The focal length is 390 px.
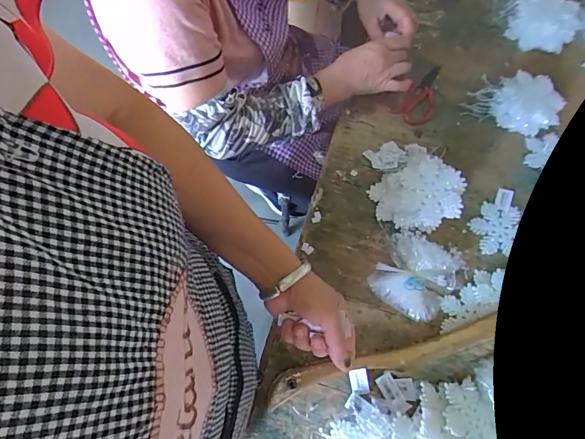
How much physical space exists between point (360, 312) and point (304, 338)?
0.535ft

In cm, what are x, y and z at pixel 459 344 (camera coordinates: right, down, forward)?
(21.1, 15.9, 49.0)

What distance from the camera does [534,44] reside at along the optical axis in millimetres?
683

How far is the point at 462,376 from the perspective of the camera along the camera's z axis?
483 mm

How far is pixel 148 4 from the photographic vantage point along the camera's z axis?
453 millimetres

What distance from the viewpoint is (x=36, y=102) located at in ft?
0.520

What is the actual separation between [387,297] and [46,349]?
0.455m

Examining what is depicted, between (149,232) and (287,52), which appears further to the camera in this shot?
(287,52)

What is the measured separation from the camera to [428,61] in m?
0.691

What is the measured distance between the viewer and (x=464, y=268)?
1.761ft

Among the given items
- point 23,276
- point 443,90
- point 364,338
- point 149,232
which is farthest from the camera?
point 443,90

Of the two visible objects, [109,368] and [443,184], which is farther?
[443,184]

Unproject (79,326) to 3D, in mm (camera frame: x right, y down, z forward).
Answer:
(-76, 38, 138)

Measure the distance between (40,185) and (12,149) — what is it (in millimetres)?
16

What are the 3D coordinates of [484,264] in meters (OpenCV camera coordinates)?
(0.277, 0.065, 0.559)

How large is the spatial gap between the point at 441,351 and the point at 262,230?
0.292 meters

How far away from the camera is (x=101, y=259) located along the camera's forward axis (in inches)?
6.23

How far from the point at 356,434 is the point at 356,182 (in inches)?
13.82

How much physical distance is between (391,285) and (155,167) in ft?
1.321

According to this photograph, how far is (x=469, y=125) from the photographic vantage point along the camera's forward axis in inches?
25.32

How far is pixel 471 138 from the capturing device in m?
0.631

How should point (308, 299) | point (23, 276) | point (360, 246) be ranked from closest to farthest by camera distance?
point (23, 276), point (308, 299), point (360, 246)

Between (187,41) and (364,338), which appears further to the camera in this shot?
(364,338)
